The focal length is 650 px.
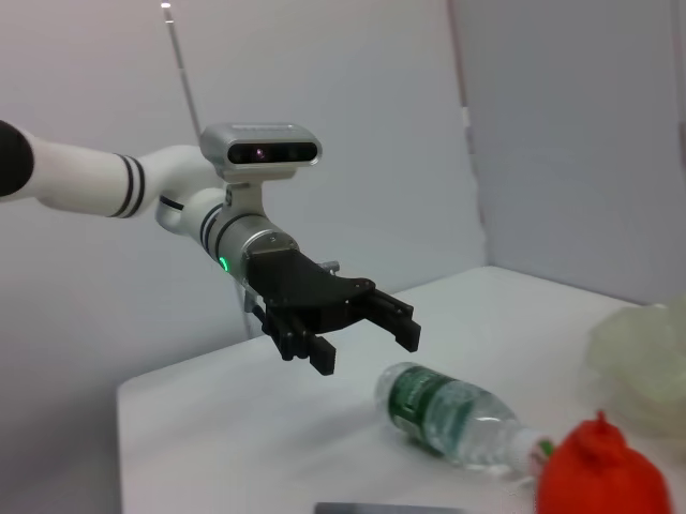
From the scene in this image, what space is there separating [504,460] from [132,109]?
0.65m

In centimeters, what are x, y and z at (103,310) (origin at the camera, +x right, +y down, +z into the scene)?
(-33.5, 7.0, 88.7)

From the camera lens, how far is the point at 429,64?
97.9 cm

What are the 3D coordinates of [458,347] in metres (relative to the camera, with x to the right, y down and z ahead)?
(0.126, 0.104, 0.761)

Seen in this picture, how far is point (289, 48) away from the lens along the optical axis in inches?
36.01

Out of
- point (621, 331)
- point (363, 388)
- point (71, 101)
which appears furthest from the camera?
point (71, 101)

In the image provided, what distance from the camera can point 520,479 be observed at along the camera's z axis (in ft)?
1.61

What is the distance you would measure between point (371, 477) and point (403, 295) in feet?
1.60

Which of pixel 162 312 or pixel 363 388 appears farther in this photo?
pixel 162 312

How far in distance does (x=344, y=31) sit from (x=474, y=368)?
523 millimetres

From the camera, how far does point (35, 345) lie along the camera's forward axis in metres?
0.86

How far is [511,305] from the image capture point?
33.83 inches

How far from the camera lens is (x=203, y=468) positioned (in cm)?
61.0

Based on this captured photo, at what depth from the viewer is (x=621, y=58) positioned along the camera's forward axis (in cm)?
69.4

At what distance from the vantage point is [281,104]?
3.031ft

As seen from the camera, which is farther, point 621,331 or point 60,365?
point 60,365

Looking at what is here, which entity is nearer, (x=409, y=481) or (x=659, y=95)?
(x=409, y=481)

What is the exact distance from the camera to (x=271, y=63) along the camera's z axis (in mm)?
910

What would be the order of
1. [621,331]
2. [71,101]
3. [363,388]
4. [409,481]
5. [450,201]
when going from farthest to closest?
[450,201] → [71,101] → [363,388] → [621,331] → [409,481]

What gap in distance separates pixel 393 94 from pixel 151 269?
1.423 ft

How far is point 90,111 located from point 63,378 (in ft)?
1.17

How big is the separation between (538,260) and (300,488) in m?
0.54

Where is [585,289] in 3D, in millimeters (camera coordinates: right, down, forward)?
(308, 41, 855)
